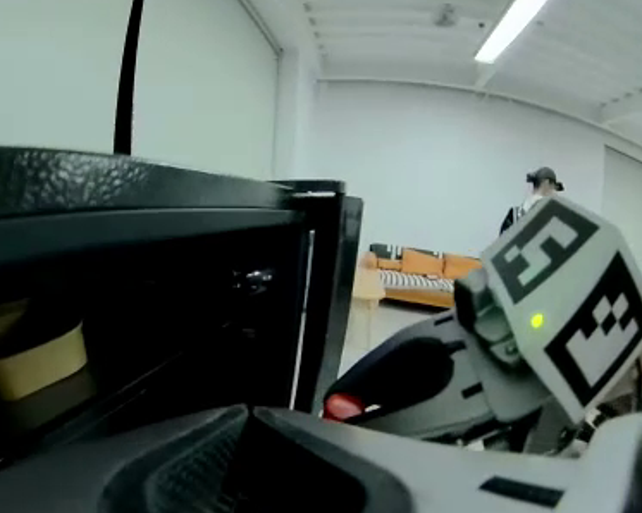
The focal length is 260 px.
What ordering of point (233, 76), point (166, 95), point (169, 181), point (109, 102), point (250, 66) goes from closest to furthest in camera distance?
point (169, 181)
point (109, 102)
point (166, 95)
point (233, 76)
point (250, 66)

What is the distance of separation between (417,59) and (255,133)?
2421 mm

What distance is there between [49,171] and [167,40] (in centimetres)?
143.0

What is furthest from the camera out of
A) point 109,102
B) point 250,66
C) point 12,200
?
point 250,66

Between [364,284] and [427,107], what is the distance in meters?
2.533

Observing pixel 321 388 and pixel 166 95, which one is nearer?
pixel 321 388

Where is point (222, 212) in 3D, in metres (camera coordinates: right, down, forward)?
(-0.057, -0.027, 0.144)

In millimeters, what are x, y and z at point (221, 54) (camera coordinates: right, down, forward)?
(-546, -1308, 1338)

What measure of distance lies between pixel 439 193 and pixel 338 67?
2.058 meters

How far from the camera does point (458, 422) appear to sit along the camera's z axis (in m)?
0.110

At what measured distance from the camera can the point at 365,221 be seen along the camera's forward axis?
354.8cm

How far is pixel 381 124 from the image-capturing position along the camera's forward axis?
3.279 metres

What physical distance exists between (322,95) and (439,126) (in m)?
1.554

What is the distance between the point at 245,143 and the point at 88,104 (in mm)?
1319

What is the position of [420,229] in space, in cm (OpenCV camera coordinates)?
(131.9, -35.3, 348.1)

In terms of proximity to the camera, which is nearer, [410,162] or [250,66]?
[250,66]

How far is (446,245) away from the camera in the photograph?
11.390ft

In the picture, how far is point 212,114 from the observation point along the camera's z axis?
4.463 ft

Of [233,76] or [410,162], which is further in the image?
[410,162]

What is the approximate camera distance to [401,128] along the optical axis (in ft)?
10.680

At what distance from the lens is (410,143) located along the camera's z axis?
3281 mm

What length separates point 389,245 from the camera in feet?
11.708

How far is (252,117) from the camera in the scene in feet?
6.290
